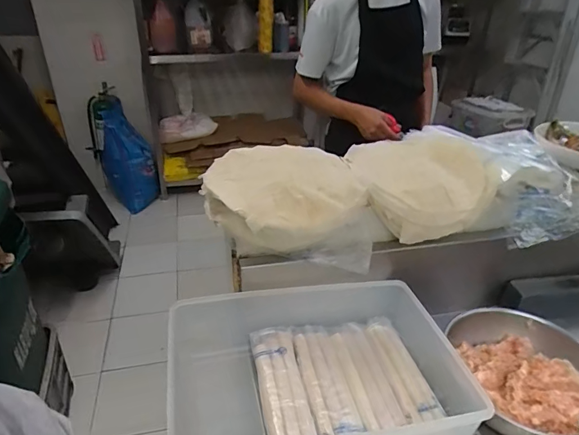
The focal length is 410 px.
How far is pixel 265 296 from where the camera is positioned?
25.78 inches

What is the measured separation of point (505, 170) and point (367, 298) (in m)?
0.307

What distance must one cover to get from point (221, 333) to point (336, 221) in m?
0.264

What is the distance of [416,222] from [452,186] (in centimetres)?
8.7

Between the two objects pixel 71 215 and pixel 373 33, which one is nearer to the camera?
pixel 373 33

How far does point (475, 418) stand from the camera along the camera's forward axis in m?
0.487

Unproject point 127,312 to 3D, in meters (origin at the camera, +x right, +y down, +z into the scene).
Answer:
(-0.833, 0.487, 2.084)

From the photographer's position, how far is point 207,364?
0.668 m

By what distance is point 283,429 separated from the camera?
0.536 meters

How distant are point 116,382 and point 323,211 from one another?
5.193 ft

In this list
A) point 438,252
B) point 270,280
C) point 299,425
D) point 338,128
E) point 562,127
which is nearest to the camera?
point 299,425

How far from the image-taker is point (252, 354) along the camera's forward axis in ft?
2.155

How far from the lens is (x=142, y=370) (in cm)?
177.7

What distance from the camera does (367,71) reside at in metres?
1.380

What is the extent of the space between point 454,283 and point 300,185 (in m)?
0.371

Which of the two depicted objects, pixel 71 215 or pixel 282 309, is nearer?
pixel 282 309

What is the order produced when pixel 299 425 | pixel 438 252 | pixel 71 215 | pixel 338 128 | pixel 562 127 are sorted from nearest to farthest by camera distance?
pixel 299 425 < pixel 438 252 < pixel 562 127 < pixel 338 128 < pixel 71 215

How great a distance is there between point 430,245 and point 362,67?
0.847 metres

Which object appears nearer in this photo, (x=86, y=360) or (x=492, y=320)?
(x=492, y=320)

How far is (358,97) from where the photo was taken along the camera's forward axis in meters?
1.477

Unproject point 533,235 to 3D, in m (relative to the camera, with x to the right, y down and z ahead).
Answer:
(0.397, 0.029, 0.685)

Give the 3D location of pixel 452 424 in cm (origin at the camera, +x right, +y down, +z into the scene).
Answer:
(18.8, 23.8, 48.1)

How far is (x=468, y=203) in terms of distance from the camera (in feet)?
2.163
